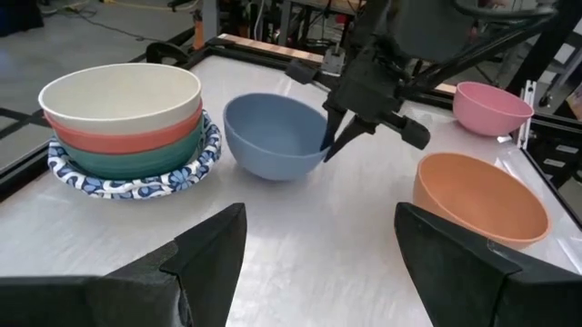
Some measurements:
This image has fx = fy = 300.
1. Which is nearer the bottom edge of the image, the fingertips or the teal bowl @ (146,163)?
The fingertips are closer to the bottom edge than the teal bowl @ (146,163).
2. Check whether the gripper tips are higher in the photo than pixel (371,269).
Yes.
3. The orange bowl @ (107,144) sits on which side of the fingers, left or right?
Left, as far as I can tell.
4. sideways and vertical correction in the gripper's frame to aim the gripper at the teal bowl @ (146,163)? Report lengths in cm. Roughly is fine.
It's 16 cm left and 4 cm down.
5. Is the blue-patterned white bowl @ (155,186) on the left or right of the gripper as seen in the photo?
The answer is left.
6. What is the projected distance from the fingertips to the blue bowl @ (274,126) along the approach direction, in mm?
333 mm in the pointing direction.
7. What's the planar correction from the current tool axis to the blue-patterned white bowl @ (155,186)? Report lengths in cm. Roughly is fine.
Shift 16 cm left and 7 cm down.
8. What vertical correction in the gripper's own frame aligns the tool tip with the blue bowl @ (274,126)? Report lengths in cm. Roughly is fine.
Move the gripper 4 cm down.
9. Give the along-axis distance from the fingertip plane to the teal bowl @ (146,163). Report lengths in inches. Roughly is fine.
Estimated 7 in.
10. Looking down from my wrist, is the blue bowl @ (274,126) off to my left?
yes
